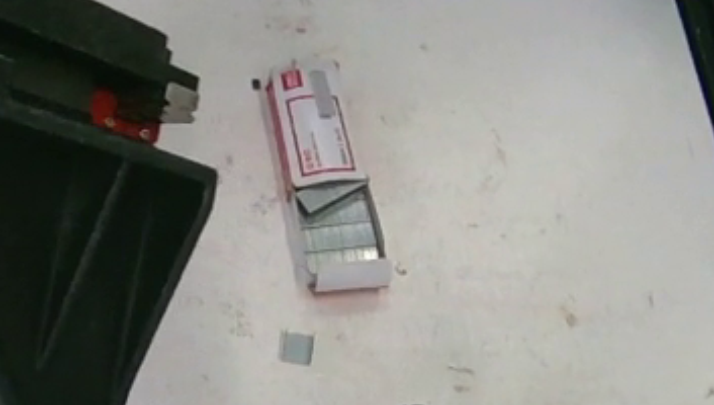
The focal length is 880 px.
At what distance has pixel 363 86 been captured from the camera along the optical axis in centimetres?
47.7

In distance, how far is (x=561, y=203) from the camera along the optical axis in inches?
18.09

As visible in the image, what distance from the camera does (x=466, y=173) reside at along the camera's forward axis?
459 millimetres

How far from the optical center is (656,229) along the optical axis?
0.462 m

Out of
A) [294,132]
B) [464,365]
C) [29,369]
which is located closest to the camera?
[29,369]

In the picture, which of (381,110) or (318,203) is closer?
(318,203)

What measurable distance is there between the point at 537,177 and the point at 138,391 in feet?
0.750

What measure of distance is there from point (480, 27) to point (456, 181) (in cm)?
10.4

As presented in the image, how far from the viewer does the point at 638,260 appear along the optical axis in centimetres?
45.0

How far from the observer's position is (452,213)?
445 millimetres

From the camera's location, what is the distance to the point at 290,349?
39.0 centimetres

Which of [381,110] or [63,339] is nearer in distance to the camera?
[63,339]

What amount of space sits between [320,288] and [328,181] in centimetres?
5.4

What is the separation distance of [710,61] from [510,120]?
0.414 feet

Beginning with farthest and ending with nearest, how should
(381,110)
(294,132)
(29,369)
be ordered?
(381,110) > (294,132) > (29,369)

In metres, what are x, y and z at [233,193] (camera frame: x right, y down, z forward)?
(-0.061, -0.004, 0.427)

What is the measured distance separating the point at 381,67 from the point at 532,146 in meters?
0.089

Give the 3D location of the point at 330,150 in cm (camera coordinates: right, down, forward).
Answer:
(-1.4, -2.4, 42.7)

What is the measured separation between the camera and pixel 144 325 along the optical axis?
18.7cm

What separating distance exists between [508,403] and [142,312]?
0.812 ft

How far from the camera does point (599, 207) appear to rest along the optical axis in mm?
463

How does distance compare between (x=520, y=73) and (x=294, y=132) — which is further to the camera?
(x=520, y=73)

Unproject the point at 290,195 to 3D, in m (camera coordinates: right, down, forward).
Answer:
(-0.033, -0.003, 0.428)
